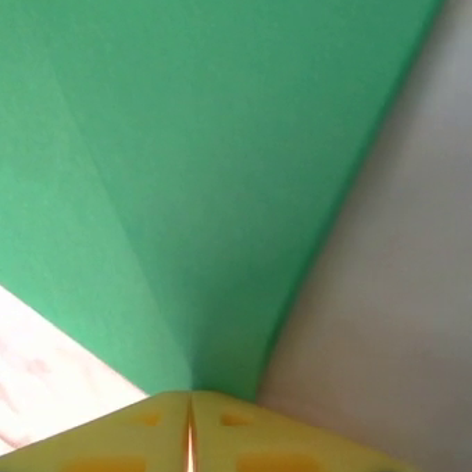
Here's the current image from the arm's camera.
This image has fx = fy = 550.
Tell the distance of the fingers tips to the green paper at [135, 99].
A. 5.4 cm
B. 14.8 cm
C. 8.9 cm

A.

